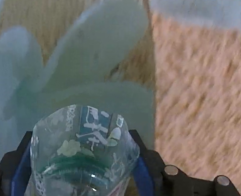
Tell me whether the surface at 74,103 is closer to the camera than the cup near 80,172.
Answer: No.
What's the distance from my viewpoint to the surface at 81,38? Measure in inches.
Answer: Around 5.3 in.
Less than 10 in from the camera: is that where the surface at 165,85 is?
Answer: Yes.
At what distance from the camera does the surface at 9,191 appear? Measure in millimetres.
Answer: It's 61 mm away.
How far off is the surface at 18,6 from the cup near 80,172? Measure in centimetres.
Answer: Close to 14.5 cm.
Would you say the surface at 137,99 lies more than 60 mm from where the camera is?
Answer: Yes.
